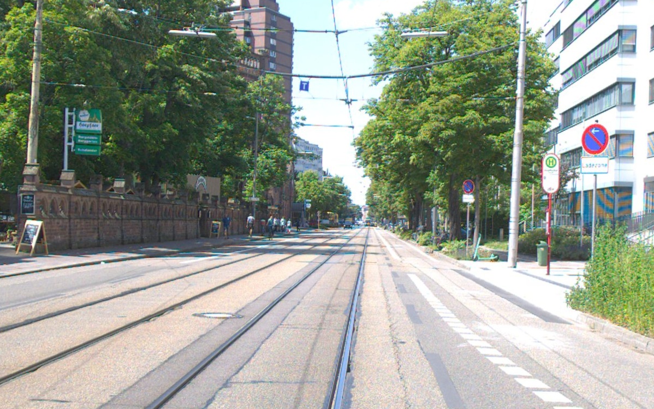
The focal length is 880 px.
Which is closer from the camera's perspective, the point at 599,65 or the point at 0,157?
the point at 0,157

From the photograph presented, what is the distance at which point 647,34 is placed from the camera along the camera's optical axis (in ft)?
176

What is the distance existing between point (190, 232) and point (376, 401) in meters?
48.8

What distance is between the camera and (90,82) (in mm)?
36060

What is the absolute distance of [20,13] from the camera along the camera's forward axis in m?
36.3

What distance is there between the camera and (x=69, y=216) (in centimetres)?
3337

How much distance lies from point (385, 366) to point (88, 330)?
14.8 feet

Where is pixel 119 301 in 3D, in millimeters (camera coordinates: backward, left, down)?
(-16096, 3761, 1674)

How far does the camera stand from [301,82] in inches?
1237

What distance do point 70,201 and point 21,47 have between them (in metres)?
6.17

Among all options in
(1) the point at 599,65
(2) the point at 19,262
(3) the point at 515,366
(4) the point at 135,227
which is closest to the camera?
(3) the point at 515,366

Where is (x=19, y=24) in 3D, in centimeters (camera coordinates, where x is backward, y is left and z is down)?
(-3446, 1182, -662)

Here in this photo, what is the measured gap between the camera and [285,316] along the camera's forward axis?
1420cm

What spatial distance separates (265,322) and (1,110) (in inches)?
1029

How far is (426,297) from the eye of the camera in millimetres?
18717

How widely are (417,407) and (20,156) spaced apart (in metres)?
30.7

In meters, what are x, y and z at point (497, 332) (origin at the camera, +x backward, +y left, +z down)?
(-13.05, -2.54, 1.81)

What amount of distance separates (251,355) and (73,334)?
284 cm

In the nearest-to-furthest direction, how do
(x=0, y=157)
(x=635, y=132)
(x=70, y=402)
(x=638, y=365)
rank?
(x=70, y=402) < (x=638, y=365) < (x=0, y=157) < (x=635, y=132)

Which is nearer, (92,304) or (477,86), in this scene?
(92,304)

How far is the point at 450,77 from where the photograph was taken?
3981cm

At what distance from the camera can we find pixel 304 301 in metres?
16.9

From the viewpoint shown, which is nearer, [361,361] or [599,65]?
[361,361]
